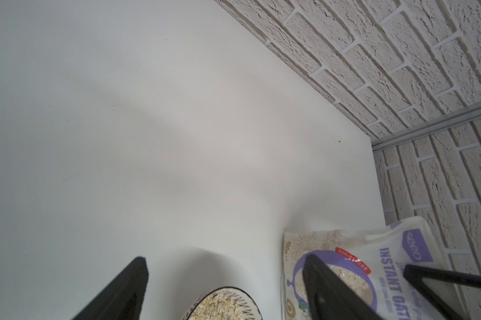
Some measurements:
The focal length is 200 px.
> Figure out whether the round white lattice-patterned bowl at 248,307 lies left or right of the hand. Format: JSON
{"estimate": "right"}
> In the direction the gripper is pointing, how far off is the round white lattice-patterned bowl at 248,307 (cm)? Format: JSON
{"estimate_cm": 6.7}
